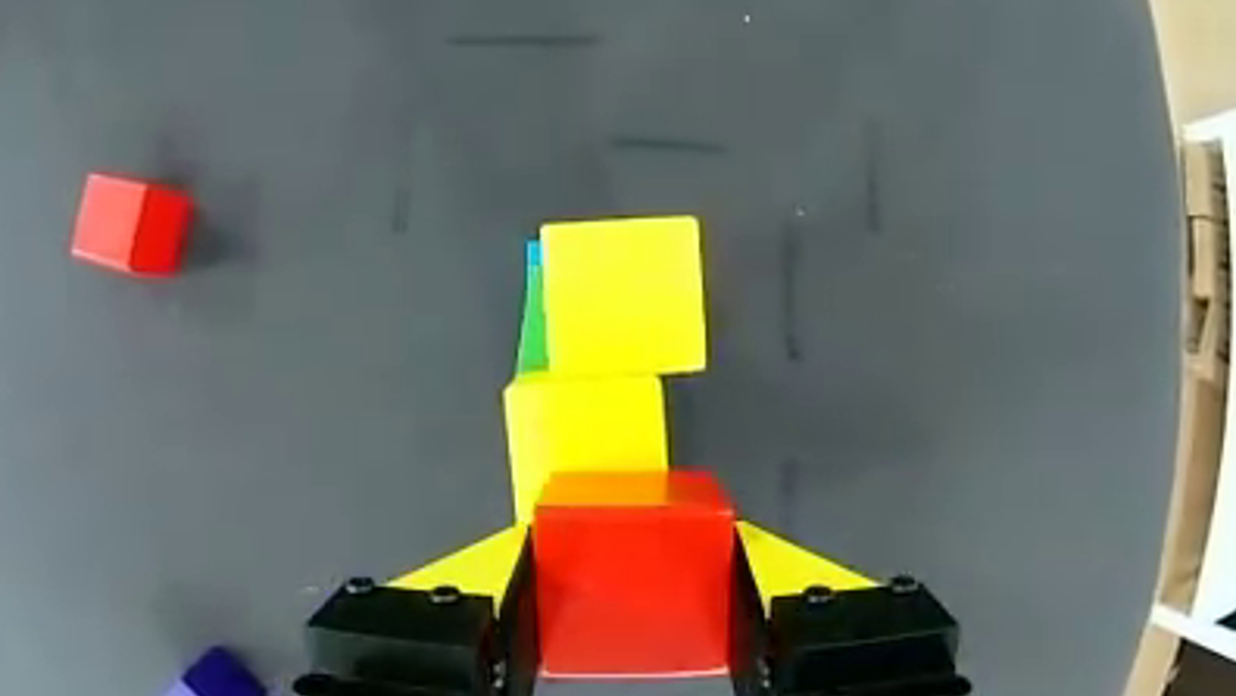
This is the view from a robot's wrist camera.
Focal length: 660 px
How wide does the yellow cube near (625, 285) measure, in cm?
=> 2.9 cm
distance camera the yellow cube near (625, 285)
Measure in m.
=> 0.124 m
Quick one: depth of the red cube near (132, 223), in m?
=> 0.163 m
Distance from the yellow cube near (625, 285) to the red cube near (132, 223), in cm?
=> 17.0 cm
